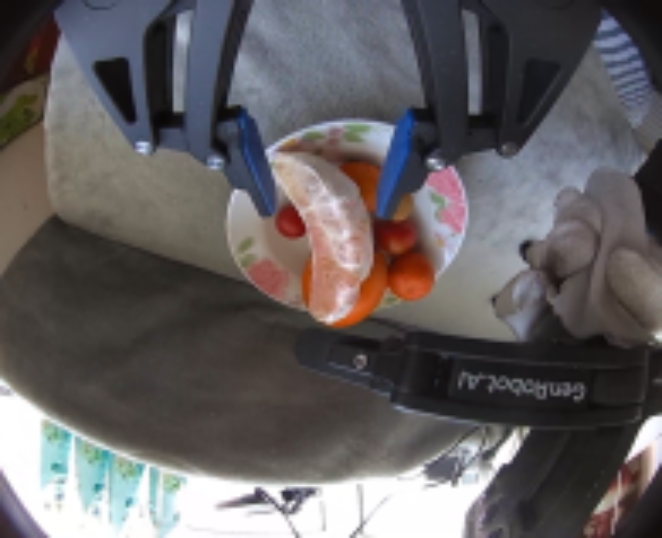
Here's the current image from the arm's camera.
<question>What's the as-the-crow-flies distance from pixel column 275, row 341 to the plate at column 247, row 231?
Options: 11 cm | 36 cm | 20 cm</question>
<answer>11 cm</answer>
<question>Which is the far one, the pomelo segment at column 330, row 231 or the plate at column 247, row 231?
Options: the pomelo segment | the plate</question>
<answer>the plate</answer>
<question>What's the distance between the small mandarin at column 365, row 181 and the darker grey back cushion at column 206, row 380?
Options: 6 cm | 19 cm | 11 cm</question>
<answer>19 cm</answer>
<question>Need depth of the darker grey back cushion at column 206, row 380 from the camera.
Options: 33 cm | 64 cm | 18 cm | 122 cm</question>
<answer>18 cm</answer>
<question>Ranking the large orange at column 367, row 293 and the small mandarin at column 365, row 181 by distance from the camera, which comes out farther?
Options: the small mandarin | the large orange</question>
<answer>the large orange</answer>
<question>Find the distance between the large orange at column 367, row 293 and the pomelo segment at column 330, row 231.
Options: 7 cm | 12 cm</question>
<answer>7 cm</answer>
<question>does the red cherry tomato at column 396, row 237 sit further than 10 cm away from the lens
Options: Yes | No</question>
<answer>Yes</answer>
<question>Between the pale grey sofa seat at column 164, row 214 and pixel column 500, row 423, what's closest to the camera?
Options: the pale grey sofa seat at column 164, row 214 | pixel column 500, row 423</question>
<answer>pixel column 500, row 423</answer>
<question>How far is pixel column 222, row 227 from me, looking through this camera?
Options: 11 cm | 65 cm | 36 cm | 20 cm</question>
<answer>20 cm</answer>
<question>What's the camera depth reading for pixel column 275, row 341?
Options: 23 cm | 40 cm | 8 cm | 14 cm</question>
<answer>23 cm</answer>
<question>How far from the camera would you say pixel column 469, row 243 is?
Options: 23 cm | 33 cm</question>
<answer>23 cm</answer>
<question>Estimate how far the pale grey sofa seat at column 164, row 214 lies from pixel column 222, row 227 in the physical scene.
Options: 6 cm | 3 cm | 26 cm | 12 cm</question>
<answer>6 cm</answer>
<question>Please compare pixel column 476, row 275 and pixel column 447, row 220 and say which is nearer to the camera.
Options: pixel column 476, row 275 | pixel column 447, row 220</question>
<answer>pixel column 447, row 220</answer>
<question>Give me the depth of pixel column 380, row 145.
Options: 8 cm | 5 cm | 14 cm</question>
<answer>14 cm</answer>
